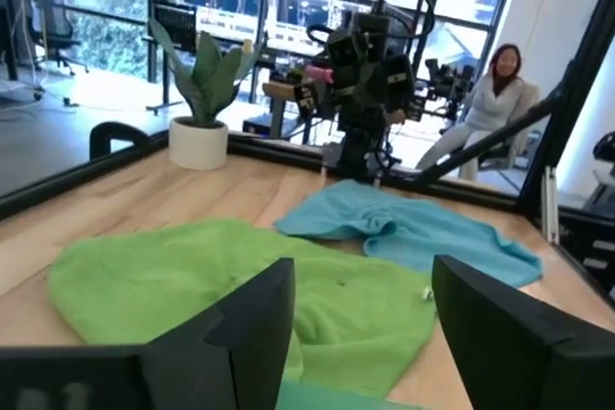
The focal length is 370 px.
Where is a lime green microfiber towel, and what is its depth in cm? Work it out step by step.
Pixel: (133, 283)
Opposite edges: (55, 262), (431, 332)
Size in the image = sqrt((431 - 55)^2 + (332 - 262)^2) = 382 px
True size ≈ 35.6 cm
Distance = focal length * true size / size in the image = 370 * 35.6 / 382 = 34.5 cm
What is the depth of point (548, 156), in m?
0.692
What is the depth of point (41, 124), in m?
2.792
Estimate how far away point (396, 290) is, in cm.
41.2
